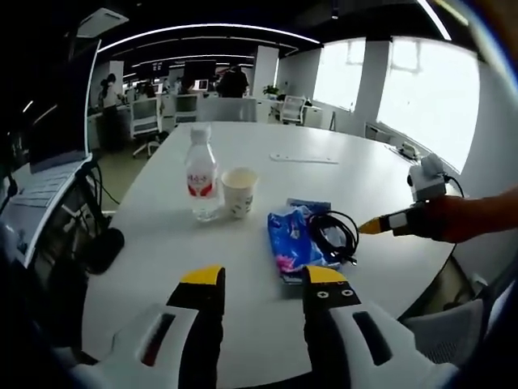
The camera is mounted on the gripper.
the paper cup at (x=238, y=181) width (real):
5.2 cm.
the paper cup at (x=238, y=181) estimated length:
9.1 cm.
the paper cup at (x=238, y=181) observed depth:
32.3 cm.
